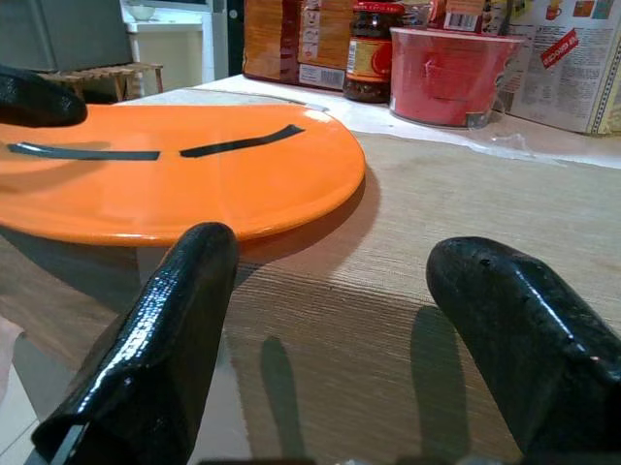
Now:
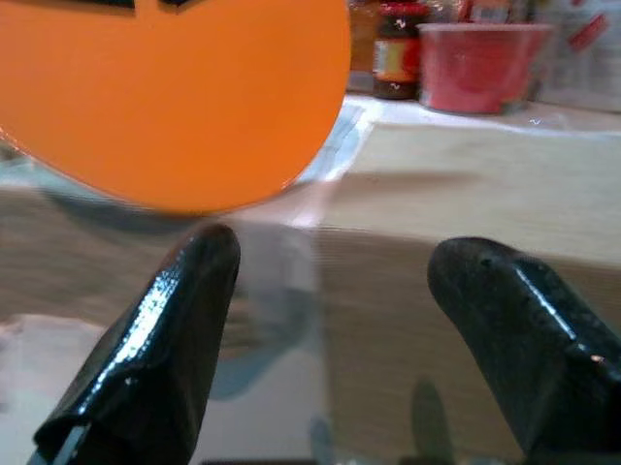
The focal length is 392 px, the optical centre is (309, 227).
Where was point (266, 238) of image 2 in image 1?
hidden
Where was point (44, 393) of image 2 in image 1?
out of view
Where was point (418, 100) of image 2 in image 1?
[388, 104]
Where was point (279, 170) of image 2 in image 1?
moved
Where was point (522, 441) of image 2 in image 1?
on the gripper
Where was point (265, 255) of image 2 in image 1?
hidden
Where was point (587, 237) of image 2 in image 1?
hidden
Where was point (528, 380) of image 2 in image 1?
on the gripper
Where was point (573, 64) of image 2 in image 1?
[543, 79]
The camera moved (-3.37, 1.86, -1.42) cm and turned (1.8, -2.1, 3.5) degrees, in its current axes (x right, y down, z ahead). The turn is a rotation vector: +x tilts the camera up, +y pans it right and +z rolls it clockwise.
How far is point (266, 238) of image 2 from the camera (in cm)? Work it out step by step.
Match in image 1: hidden, so can't triangulate
Depth ≈ 17.2 cm
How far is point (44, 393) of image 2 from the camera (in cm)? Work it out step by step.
Match in image 1: out of view, so can't triangulate
Depth ≈ 23.7 cm
